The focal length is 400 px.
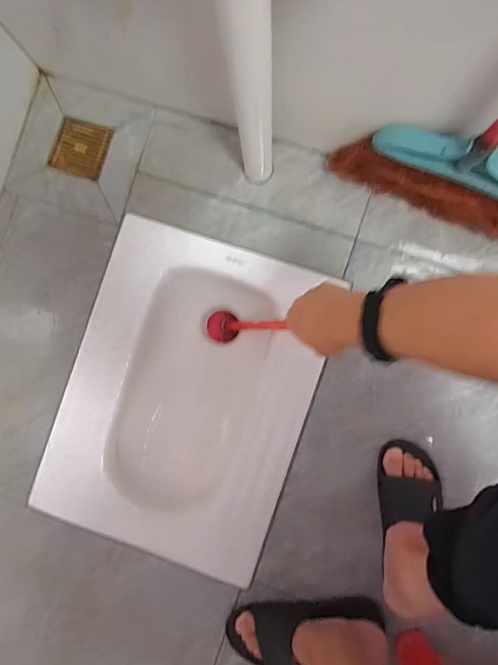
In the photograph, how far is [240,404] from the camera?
71.3 cm

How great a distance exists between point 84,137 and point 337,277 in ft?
1.733

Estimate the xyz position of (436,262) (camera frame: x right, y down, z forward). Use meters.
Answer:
(0.314, -0.117, 0.663)

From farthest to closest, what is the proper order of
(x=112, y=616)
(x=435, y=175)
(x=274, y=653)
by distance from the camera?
(x=112, y=616) → (x=274, y=653) → (x=435, y=175)

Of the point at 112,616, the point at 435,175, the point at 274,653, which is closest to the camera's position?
the point at 435,175

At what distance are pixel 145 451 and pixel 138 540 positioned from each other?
0.491ft

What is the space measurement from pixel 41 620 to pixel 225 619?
0.320 metres

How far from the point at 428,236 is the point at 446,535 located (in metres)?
0.460

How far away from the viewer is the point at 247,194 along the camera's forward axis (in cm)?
69.7

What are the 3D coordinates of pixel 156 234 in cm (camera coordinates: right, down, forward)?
(-16.6, -17.5, 70.7)

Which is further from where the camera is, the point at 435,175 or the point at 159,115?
the point at 159,115

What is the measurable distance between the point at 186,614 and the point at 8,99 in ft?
3.106

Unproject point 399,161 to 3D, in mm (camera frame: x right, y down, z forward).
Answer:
(217, -247, 572)

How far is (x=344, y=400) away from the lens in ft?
2.196

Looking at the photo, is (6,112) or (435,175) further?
(6,112)

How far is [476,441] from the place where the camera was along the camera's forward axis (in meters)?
0.643

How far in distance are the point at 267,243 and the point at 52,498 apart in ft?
1.920

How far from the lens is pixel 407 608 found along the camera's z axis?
0.537 metres

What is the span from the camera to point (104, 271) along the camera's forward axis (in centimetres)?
71.0

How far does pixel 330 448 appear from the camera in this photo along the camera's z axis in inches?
26.17

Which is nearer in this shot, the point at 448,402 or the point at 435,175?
the point at 435,175

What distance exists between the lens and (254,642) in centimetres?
63.7

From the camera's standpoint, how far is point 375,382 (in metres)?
0.668
